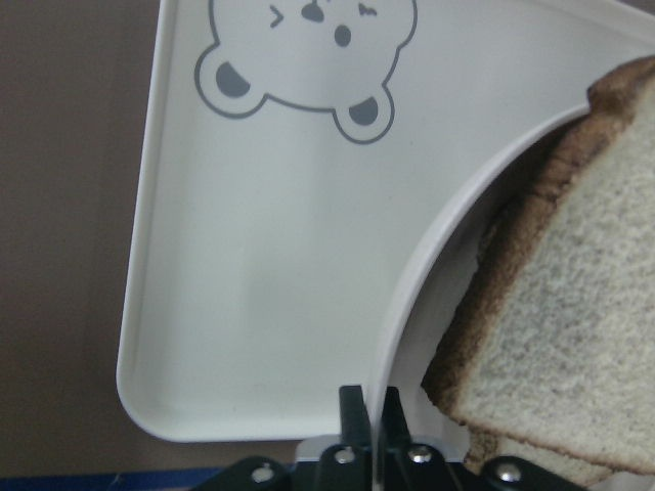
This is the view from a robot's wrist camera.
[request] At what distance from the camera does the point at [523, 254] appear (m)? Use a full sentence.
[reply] In camera coordinates, the point at [523, 254] has a depth of 0.139 m.
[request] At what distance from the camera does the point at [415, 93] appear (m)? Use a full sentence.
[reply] In camera coordinates, the point at [415, 93] has a depth of 0.262 m.
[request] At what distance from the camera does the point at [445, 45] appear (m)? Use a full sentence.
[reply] In camera coordinates, the point at [445, 45] has a depth of 0.265 m.
